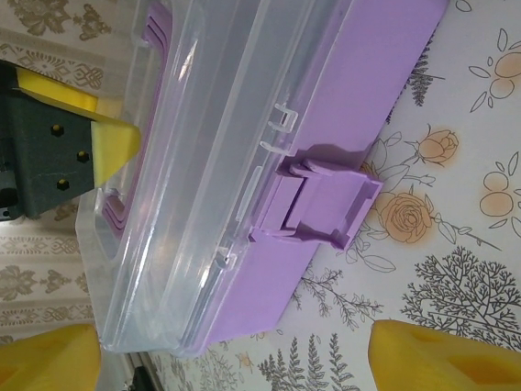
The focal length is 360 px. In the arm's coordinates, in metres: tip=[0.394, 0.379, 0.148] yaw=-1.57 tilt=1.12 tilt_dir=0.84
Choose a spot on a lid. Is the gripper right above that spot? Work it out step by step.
Lid: at (204, 102)
Spot straight below the gripper: (468, 308)
Gap right in the picture ≈ -0.038 m
Gap up in the picture ≈ 0.087 m
Picture right, in the arm's axes = (cos(yaw), sin(yaw)) = (cos(-1.57), sin(-1.57)) = (0.001, -1.000)
Picture up, in the arm's axes = (-sin(yaw), cos(yaw)) = (1.000, 0.001)
Move = gap right × picture right + gap up × picture up = -0.038 × (0.001, -1.000) + 0.087 × (1.000, 0.001) = (0.087, 0.038) m
Target = tip + move = (0.394, 0.379) + (0.087, 0.038) = (0.481, 0.417) m
Distance to move = √(0.087² + 0.038²) = 0.095 m
Lined up (within 0.02 m)? 0.095 ≥ 0.02, so no
